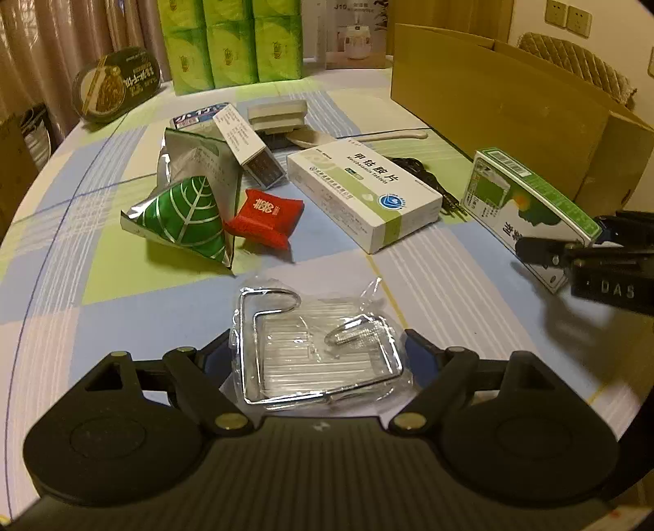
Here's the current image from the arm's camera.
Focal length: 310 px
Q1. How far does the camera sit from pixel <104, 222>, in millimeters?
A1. 236 mm

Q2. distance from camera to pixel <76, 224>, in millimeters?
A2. 238 mm

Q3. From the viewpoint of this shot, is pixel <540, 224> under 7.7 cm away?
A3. No

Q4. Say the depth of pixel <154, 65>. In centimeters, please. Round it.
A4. 46 cm

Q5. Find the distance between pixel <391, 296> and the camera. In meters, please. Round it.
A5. 0.18 m

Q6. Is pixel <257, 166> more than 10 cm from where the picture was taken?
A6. Yes

